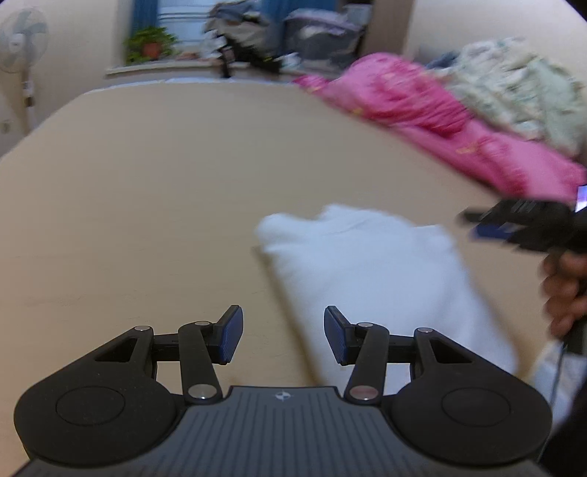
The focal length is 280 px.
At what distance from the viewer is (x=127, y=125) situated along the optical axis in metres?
0.568

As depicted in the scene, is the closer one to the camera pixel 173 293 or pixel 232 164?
pixel 173 293

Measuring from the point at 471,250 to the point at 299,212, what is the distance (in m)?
0.311

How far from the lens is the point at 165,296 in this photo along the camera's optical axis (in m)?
0.232

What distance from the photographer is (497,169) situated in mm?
721

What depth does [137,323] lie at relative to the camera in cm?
20.3

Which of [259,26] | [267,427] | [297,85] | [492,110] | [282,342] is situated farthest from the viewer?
[259,26]

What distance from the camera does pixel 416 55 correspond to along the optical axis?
146.4cm

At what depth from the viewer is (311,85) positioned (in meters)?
1.305

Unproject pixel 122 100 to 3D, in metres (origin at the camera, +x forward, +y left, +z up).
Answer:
(0.766, 0.610, 0.500)

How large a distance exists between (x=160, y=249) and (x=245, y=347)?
0.147 m

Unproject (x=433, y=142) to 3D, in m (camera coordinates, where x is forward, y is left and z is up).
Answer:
(0.850, -0.495, 0.341)

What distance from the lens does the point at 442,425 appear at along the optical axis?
0.044 m

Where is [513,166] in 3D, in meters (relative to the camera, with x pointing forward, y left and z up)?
(0.673, -0.723, 0.239)

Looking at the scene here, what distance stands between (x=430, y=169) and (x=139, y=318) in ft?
2.604

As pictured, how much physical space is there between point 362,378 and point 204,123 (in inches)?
27.29

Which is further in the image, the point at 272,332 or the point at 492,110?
the point at 492,110

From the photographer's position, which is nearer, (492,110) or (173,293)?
(173,293)

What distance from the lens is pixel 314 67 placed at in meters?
1.818

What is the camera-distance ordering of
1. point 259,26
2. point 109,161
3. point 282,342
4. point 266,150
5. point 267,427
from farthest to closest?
point 259,26 → point 266,150 → point 109,161 → point 282,342 → point 267,427

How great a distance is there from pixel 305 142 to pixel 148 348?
62.0 cm

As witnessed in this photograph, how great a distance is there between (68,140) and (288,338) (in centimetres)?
67.7

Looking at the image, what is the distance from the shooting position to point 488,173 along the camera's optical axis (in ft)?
2.437
